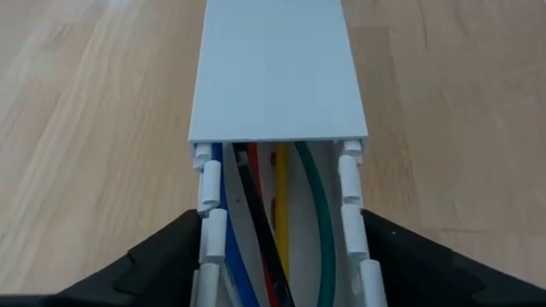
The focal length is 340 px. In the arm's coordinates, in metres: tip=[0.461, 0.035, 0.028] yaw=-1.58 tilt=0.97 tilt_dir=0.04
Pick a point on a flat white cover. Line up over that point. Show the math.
Flat white cover: at (277, 57)
Spot straight below the gripper: (282, 244)
Offset right in the picture ≈ 0.002 m
Offset up in the picture ≈ 0.044 m
Picture right, in the arm's axes = (cos(yaw), sin(yaw)) = (cos(-1.58), sin(-1.58)) = (-0.009, -1.000)
Picture up, in the arm's axes = (-sin(yaw), cos(yaw)) = (1.000, -0.009)
Move = offset right × picture right + offset up × picture up = 0.002 × (-0.009, -1.000) + 0.044 × (1.000, -0.009) = (0.044, -0.002) m
Goal = tip + move = (0.461, 0.035) + (0.044, -0.002) = (0.505, 0.033) m
Distance to move = √(0.044² + (-0.002)²) = 0.044 m
Lined up to begin with (within 0.02 m)? 0.044 ≥ 0.02, so no
